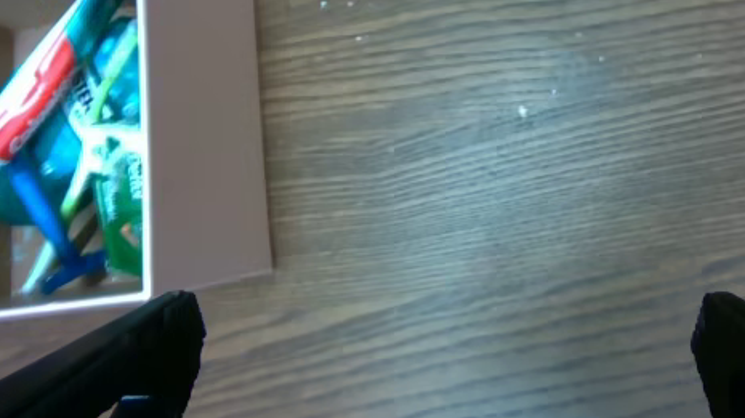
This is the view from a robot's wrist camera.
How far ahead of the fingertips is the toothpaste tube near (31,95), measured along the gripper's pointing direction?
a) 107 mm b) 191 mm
b
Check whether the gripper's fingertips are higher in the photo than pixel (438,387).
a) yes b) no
a
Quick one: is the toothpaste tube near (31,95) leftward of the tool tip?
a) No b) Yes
b
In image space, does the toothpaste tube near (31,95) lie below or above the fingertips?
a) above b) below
a
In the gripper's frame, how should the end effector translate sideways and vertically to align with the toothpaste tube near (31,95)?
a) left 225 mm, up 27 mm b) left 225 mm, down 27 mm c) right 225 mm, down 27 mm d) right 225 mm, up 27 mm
b
